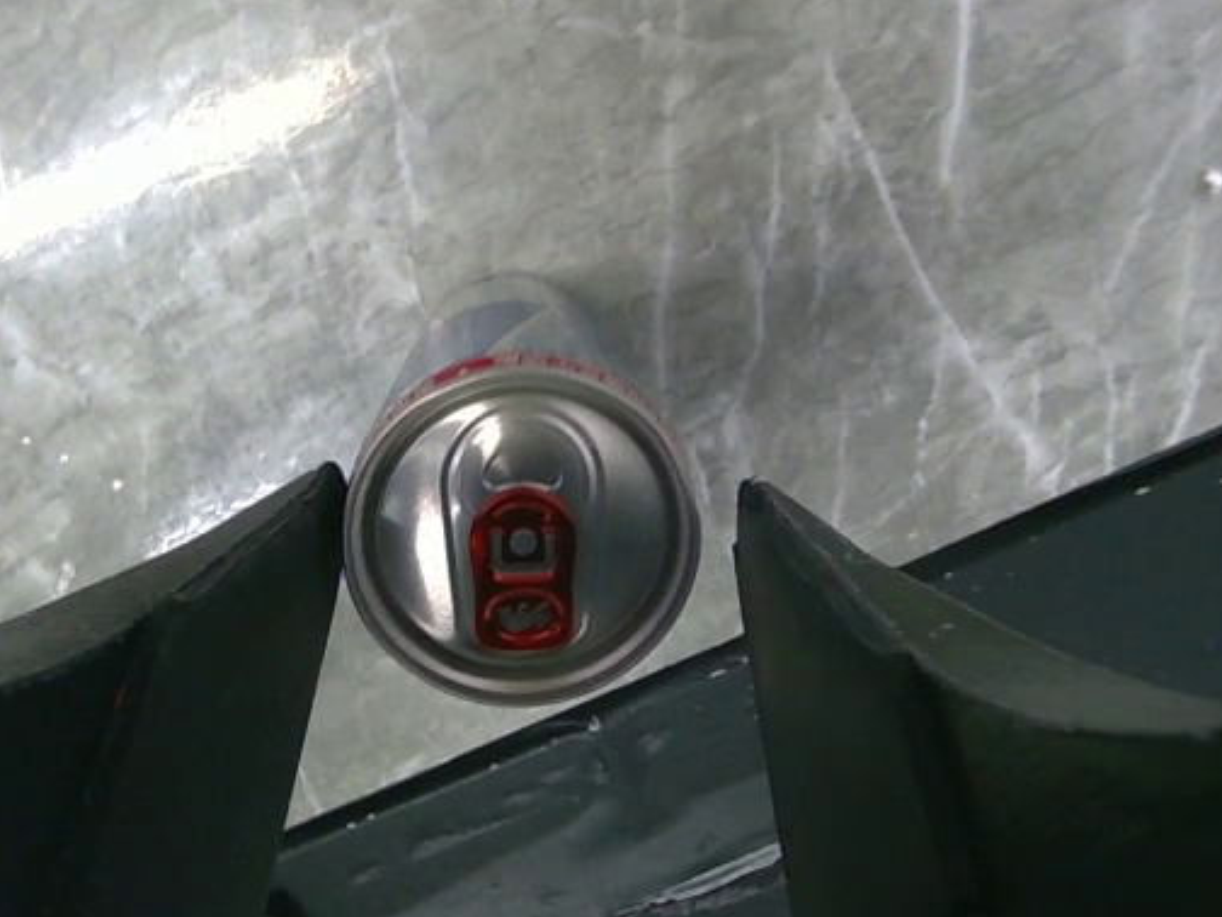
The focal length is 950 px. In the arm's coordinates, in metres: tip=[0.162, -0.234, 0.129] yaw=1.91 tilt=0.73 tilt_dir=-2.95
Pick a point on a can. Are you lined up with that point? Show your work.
Can: at (522, 513)
Where the gripper would land if lowered vertically: (538, 497)
Offset right in the picture ≈ -0.003 m
Offset up in the picture ≈ 0.002 m
Picture right, in the arm's axes = (cos(yaw), sin(yaw)) = (cos(1.91), sin(1.91)) = (-0.333, 0.943)
Picture up, in the arm's axes = (-sin(yaw), cos(yaw)) = (-0.943, -0.333)
Move = offset right · picture right + offset up · picture up = -0.003 · (-0.333, 0.943) + 0.002 · (-0.943, -0.333) = (-0.001, -0.003) m
Target = tip + move = (0.162, -0.234) + (-0.001, -0.003) = (0.161, -0.237) m
Length of the move = √((-0.001)² + (-0.003)²) = 0.003 m
Lined up (within 0.02 m)? 0.003 < 0.02, so yes
